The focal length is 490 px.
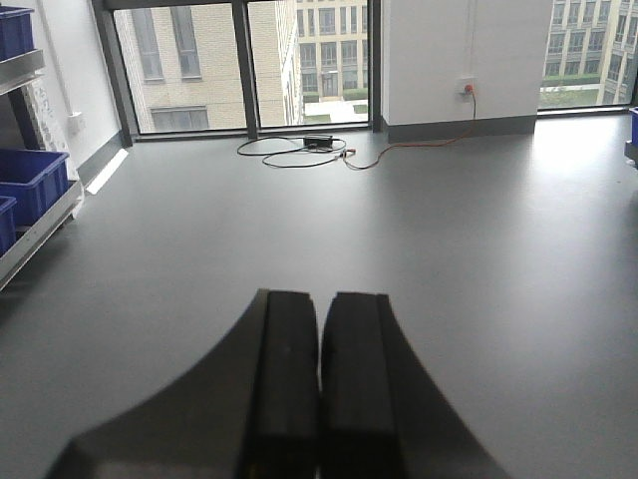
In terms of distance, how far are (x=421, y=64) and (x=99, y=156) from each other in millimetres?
1906

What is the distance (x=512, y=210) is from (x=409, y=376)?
213.2 cm

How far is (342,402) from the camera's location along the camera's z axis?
3.56 inches

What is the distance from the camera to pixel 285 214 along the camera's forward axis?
2.19 m

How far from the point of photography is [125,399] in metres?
1.28

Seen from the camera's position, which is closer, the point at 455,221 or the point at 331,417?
the point at 331,417

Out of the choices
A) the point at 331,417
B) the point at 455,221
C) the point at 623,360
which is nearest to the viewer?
the point at 331,417

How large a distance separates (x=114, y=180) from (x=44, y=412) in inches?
65.75

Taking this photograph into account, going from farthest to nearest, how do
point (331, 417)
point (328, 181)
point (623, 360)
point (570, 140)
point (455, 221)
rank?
point (570, 140) > point (328, 181) > point (455, 221) > point (623, 360) > point (331, 417)

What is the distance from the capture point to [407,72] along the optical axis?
278.4 cm

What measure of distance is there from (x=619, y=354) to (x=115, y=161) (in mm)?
2678

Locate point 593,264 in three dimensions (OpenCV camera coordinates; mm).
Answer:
(957, 169, 1673)

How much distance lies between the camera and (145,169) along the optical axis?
2827 millimetres

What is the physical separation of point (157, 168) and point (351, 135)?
1.21 metres

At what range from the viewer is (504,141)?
111.24 inches

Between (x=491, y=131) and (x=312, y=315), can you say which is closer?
(x=312, y=315)

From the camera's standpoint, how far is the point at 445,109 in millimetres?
2865

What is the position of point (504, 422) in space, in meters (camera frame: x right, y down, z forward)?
(0.447, 0.480, 1.138)

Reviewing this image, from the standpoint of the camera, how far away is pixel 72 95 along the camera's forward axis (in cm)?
260.8

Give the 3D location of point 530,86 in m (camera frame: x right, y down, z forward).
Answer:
(1.250, -0.733, 2.808)

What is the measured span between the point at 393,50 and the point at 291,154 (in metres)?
0.81

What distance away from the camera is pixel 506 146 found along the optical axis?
8.985 feet

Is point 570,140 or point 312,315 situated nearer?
point 312,315
